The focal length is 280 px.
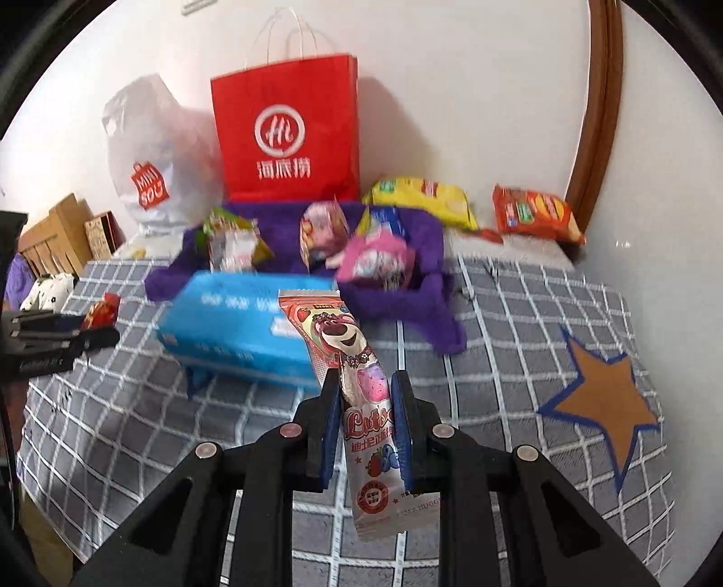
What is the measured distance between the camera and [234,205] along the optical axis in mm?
417

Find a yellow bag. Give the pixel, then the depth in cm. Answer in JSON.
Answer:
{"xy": [420, 198], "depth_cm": 42.7}

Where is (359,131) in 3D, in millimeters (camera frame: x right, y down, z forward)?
(-14, -326, 443)

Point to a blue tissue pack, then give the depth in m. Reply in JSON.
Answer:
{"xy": [234, 325], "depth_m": 0.199}

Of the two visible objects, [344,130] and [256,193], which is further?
[256,193]

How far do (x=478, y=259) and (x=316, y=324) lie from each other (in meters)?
0.29

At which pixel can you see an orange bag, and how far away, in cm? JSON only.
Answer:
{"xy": [533, 212], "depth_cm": 42.7}

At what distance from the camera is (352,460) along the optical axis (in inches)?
3.93

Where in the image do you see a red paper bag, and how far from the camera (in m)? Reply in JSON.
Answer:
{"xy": [284, 131], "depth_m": 0.352}

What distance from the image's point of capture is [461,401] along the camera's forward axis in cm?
21.5

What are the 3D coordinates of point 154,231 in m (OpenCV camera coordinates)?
(-0.440, -0.158, 0.437)

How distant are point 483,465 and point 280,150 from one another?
459 mm

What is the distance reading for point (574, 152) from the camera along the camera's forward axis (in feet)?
1.31

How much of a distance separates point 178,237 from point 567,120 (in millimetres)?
799

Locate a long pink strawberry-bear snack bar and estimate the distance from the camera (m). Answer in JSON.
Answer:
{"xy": [357, 383], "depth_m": 0.111}

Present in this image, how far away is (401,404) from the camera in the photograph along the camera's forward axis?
0.09 metres

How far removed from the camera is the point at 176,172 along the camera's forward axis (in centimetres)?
35.4

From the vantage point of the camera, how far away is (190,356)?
208 mm

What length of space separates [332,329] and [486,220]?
17.86 inches

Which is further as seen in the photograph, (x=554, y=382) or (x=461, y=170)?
(x=461, y=170)

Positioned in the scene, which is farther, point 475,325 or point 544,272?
point 544,272

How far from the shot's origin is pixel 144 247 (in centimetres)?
40.6
